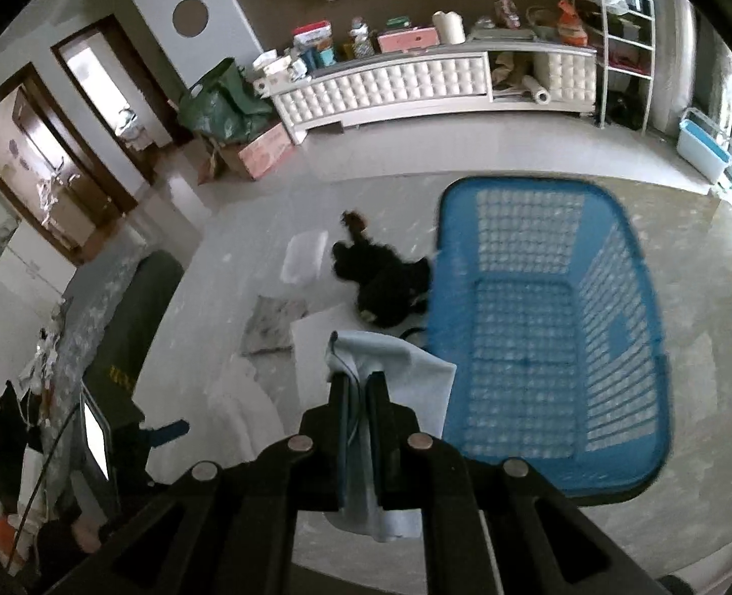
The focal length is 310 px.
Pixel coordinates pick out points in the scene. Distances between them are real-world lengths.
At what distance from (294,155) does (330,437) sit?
170.8 cm

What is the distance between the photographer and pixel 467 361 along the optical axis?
293 millimetres

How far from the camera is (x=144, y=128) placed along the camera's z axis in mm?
2754

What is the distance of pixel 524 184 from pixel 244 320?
392 mm

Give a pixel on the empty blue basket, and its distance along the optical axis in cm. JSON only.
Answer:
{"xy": [522, 342], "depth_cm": 28.8}

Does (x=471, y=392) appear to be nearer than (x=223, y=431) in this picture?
Yes

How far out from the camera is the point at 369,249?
34.5cm

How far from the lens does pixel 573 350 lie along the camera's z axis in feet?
0.86

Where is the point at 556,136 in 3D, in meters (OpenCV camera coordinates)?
(0.864, -0.725, 1.066)

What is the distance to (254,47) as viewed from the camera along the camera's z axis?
1.32 meters

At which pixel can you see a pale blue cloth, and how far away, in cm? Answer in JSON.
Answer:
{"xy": [395, 368], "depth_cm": 12.9}

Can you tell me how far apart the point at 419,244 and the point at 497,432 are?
0.836 ft

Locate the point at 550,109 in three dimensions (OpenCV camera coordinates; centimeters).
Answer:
(91.3, -92.5, 111.6)

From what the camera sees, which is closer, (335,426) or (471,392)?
(335,426)

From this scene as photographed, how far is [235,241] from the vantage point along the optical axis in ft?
1.77

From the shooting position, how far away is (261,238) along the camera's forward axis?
51.6 centimetres

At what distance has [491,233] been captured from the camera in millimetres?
288

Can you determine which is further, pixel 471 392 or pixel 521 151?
pixel 521 151

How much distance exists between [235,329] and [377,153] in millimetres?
1156
